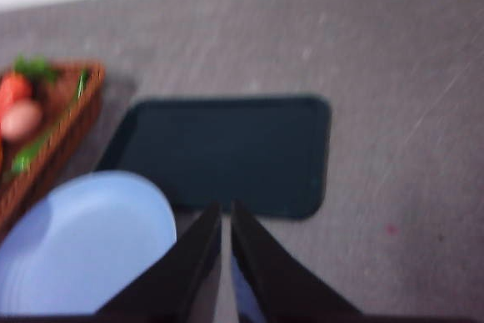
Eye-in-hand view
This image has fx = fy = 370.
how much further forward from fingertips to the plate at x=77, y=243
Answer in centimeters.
It's 22.0 centimeters.
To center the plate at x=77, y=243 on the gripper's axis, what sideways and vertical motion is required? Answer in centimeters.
Move the gripper 15.5 centimeters left and 19.1 centimeters down.
